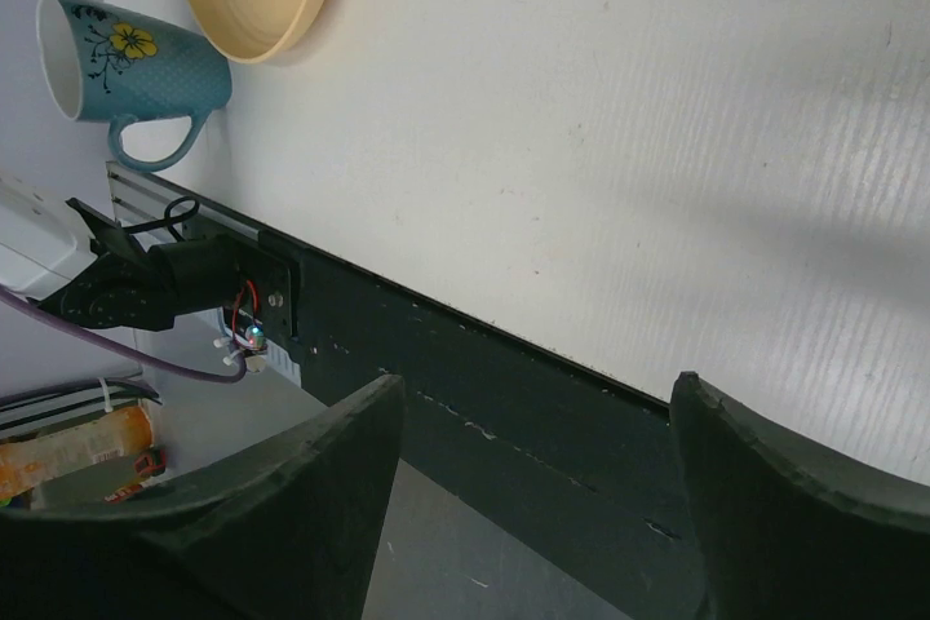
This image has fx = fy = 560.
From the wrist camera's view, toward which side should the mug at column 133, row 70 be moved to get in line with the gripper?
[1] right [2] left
1
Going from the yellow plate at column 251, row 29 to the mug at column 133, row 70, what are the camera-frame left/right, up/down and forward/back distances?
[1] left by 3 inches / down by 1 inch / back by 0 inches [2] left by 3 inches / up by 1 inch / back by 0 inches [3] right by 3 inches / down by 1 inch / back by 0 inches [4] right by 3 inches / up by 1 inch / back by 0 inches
1
